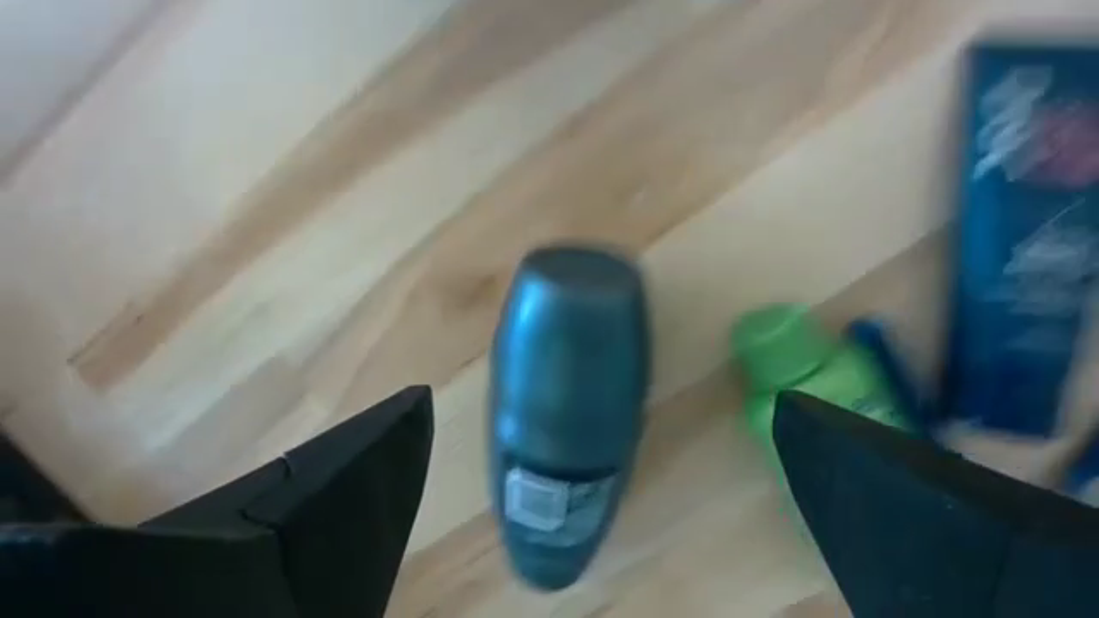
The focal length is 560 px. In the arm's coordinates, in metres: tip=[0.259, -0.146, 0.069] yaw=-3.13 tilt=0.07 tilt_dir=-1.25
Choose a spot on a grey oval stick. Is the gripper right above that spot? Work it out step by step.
Grey oval stick: pixel (564, 409)
Spot straight below the gripper: (598, 360)
Error right in the picture ~ -0.008 m
Error up in the picture ~ -0.013 m
Picture right, in the arm's axes = (cos(yaw), sin(yaw)) = (cos(-3.13), sin(-3.13)) = (-1.000, -0.012)
Picture up, in the arm's axes = (-sin(yaw), cos(yaw)) = (0.012, -1.000)
Move = error right * picture right + error up * picture up = -0.008 * (-1.000, -0.012) + (-0.013) * (0.012, -1.000) = (0.008, 0.013) m
Goal = tip + move = (0.259, -0.146) + (0.008, 0.013) = (0.267, -0.133) m
Distance to move = sqrt(0.008**2 + 0.013**2) = 0.015 m
Lined up (within 0.02 m)? 0.015 < 0.02, so yes
